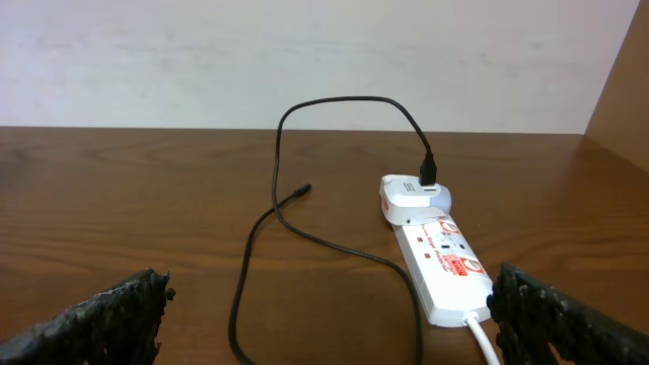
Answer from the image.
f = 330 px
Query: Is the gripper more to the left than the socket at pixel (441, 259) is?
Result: Yes.
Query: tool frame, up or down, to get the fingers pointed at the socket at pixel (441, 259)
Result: down
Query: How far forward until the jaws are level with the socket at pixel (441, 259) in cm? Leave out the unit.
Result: 17.4
